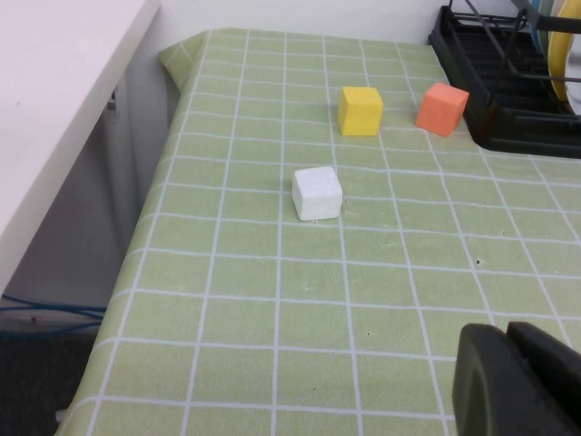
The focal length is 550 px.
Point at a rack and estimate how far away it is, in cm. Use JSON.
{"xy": [515, 113], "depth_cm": 54.5}
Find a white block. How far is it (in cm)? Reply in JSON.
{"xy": [318, 193], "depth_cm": 44.2}
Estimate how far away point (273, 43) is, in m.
0.753
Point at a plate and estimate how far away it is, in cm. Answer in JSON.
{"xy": [559, 41], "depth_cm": 54.3}
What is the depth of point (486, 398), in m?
0.086
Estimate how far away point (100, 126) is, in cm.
85.2
